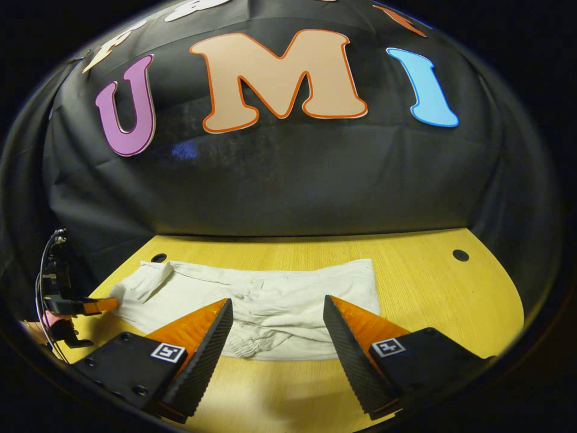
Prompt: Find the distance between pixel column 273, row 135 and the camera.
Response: 35.4cm

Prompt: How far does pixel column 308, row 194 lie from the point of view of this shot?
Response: 42.4cm

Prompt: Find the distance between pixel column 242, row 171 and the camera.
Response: 39.8cm

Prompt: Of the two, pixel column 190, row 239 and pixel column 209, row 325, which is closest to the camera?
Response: pixel column 209, row 325

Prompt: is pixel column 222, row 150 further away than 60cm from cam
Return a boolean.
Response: false

